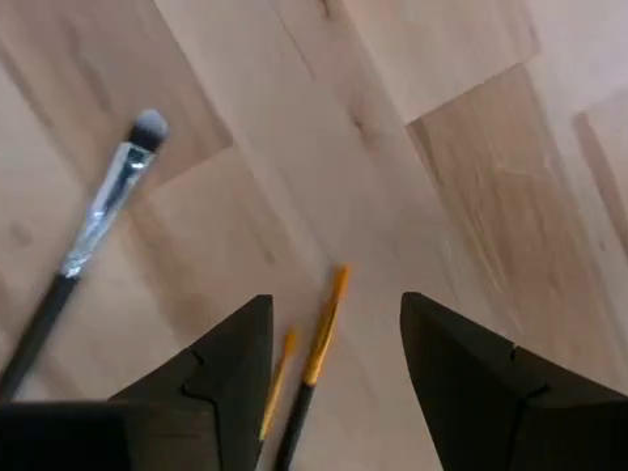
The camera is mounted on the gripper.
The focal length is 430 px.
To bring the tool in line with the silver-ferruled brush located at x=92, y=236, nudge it left.
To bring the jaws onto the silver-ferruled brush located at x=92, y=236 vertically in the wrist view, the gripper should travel 1.3 cm up.
